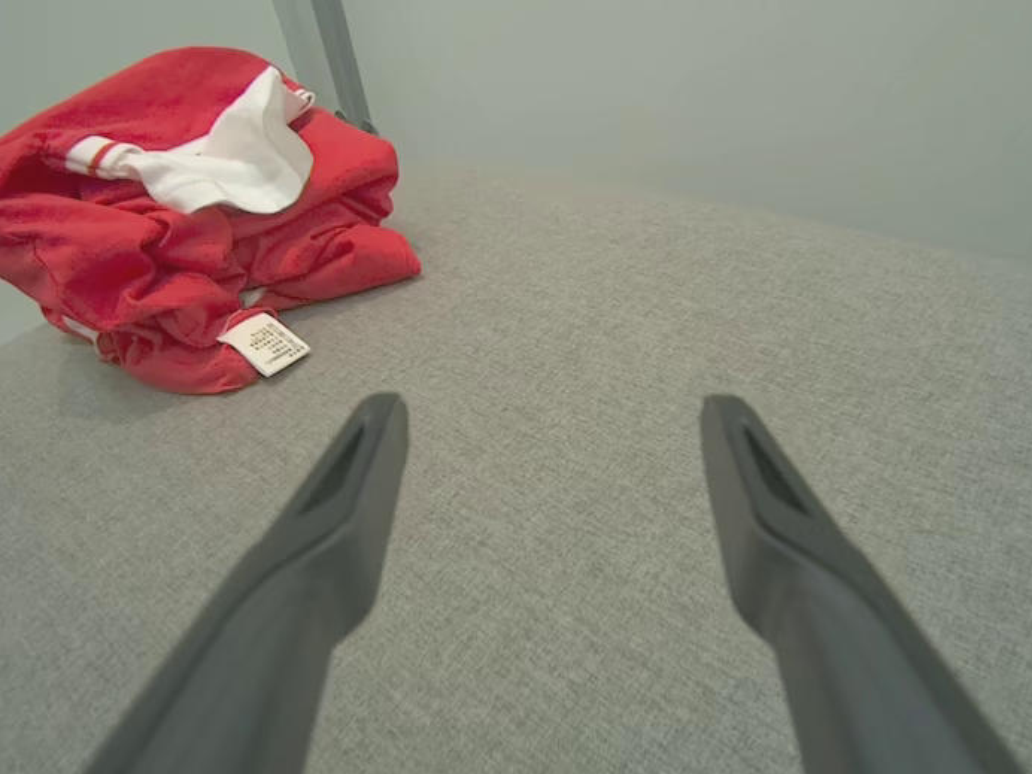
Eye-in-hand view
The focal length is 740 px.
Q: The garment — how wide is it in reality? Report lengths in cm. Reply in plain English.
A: Just about 17 centimeters.
